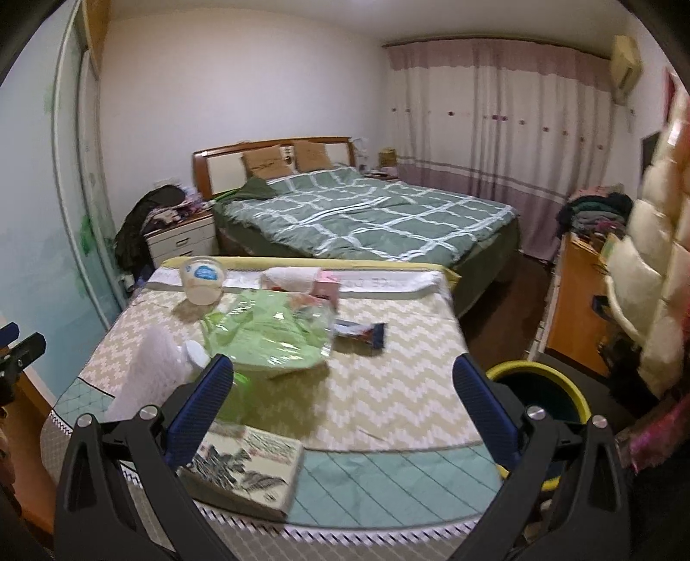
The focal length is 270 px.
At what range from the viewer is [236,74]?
71.59 inches

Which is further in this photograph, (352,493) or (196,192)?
(196,192)

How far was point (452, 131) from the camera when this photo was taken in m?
2.582

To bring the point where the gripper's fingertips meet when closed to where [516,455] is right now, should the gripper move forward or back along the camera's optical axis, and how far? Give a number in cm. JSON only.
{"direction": "back", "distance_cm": 7.6}

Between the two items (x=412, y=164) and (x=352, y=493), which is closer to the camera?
(x=352, y=493)

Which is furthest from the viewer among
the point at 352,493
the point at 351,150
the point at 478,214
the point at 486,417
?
the point at 351,150

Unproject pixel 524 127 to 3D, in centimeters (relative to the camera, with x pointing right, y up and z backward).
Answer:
(192.7, 164.0, -192.8)

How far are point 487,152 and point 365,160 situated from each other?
1608 mm

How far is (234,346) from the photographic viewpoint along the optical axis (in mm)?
258

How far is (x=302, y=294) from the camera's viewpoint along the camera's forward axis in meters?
0.341

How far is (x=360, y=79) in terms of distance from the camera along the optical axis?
8.815ft

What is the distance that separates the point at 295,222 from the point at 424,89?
276.2 centimetres

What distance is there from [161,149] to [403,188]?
2213mm

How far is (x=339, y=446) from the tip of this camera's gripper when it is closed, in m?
0.163

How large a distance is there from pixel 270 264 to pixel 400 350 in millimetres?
317

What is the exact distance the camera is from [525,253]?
7.877 feet

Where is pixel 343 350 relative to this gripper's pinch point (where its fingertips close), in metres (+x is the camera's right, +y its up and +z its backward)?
(0.002, -0.055, -0.224)

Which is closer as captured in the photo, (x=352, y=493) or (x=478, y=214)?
(x=352, y=493)

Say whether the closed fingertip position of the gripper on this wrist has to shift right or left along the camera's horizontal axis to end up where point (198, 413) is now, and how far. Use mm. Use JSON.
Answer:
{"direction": "left", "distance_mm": 52}

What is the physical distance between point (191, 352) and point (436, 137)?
11.166 feet

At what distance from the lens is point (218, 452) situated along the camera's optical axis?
0.186 meters

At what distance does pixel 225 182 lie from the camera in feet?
7.121

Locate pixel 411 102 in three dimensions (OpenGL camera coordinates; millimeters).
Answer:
(909, 2358, -2779)

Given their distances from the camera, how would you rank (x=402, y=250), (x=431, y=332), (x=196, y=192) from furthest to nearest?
(x=196, y=192) > (x=402, y=250) > (x=431, y=332)

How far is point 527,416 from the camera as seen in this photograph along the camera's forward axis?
0.060 metres

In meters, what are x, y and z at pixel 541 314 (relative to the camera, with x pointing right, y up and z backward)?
(1.514, -0.237, -1.582)

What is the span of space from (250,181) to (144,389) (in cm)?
215.6
